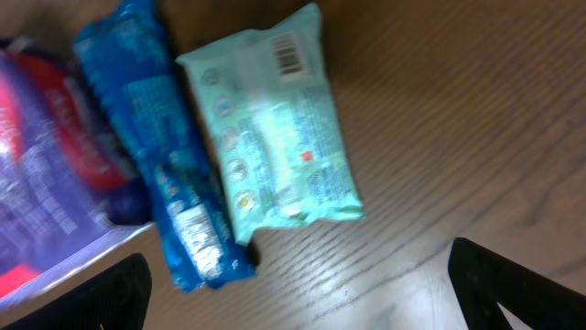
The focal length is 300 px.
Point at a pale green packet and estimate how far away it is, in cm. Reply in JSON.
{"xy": [255, 72], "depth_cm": 16.6}
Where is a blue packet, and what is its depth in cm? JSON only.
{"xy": [121, 45], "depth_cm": 17.2}
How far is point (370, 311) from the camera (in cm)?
20.9
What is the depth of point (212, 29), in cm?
18.9
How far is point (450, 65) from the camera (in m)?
0.176
